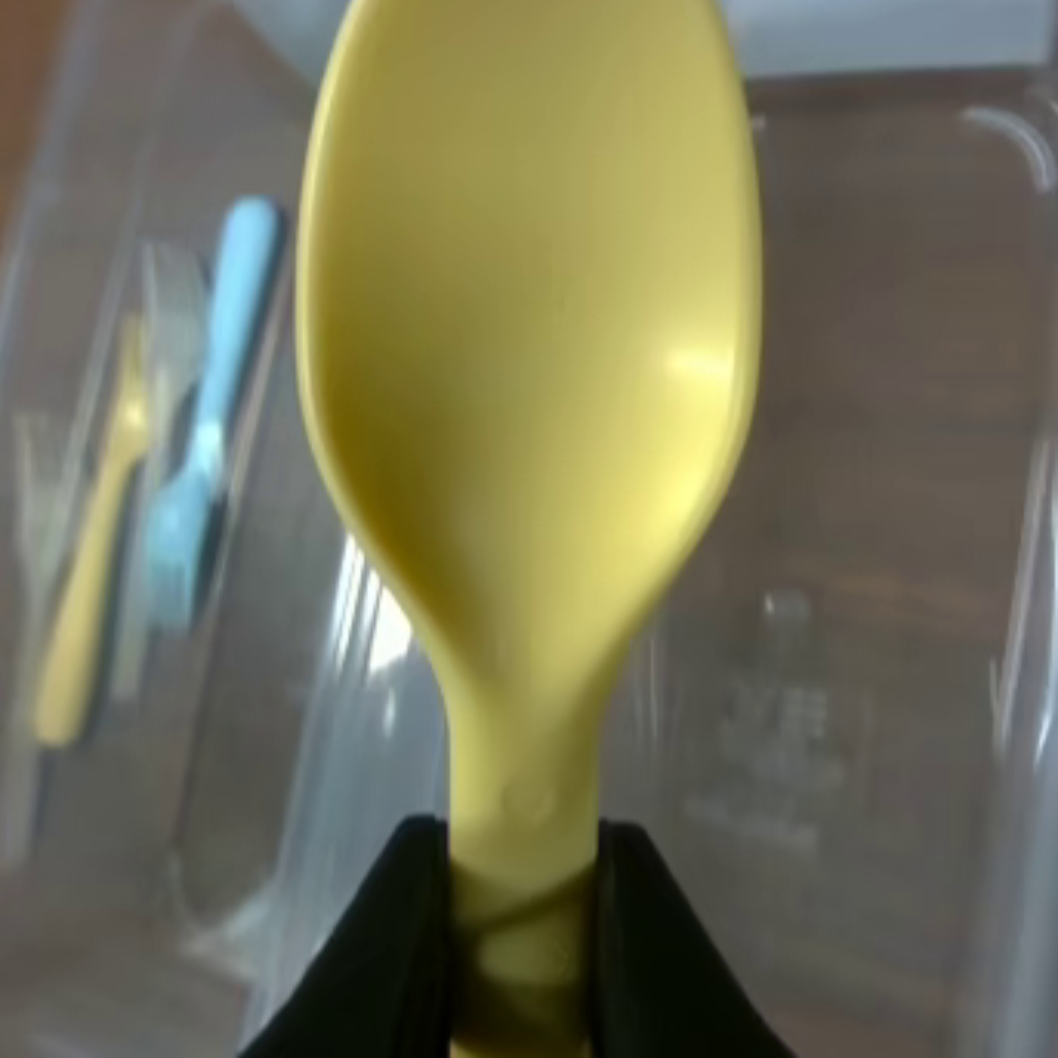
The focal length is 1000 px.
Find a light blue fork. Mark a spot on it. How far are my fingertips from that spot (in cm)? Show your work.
Where the fingertips would meet: at (519, 866), depth ≈ 9.5 cm
Light blue fork: at (183, 507), depth ≈ 35.0 cm
Ahead = object depth - fingertip depth = 35.0 - 9.5 = 25.5 cm
Right of the fingertips ≈ -11.8 cm
Down from the fingertips ≈ -3.2 cm
Distance = √(ahead² + right² + down²) = √(25.5² + (-11.8)² + (-3.2)²) = 28.3 cm
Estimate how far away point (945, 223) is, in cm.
26.9
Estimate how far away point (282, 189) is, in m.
0.369
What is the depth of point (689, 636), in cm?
27.7
